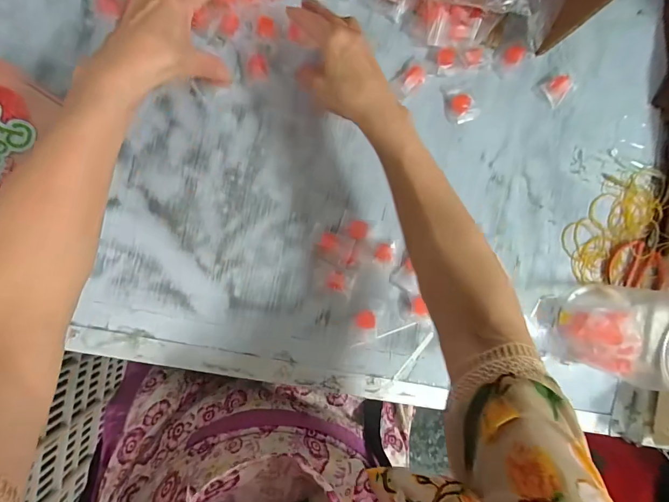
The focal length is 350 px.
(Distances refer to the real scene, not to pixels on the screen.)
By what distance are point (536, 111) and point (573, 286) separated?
22.4 cm

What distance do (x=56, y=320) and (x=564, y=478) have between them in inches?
12.89

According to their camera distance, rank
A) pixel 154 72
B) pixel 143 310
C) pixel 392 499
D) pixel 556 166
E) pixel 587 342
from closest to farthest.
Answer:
pixel 392 499 → pixel 154 72 → pixel 143 310 → pixel 587 342 → pixel 556 166

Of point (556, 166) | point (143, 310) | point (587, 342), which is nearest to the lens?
point (143, 310)

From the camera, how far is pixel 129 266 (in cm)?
35.9

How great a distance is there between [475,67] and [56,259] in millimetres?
475

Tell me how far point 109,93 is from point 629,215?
574 millimetres

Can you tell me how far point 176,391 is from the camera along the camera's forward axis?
42.0 cm

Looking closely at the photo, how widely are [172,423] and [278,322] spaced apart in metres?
0.165

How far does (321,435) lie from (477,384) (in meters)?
0.200

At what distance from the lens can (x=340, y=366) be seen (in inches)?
15.25

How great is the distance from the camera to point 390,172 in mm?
316

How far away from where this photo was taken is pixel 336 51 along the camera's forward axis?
311 millimetres

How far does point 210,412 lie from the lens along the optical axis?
15.45 inches

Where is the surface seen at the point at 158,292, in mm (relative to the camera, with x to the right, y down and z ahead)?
(-184, 43, 362)

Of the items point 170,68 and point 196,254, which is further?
point 196,254

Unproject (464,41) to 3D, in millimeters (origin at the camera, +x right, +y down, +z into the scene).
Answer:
(158, -256, 423)

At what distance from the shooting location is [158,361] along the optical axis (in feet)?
1.167

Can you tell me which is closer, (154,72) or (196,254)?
(154,72)

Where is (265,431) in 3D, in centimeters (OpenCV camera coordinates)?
(-7.1, 18.7, 35.8)

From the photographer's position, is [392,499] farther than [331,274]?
No

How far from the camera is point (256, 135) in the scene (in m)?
0.389

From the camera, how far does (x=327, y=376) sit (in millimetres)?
384
